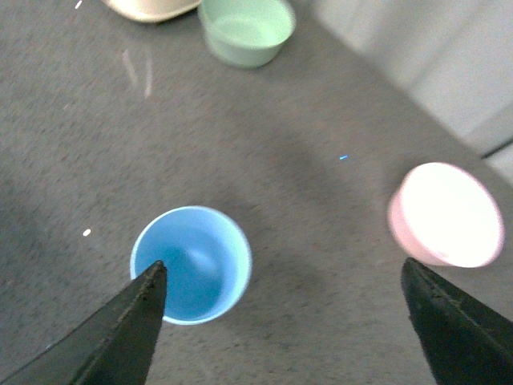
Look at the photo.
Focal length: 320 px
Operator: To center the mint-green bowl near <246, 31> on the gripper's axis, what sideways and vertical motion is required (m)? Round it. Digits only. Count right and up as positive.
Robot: -0.02, +0.05
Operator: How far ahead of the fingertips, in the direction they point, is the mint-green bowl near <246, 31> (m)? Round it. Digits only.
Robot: 0.43
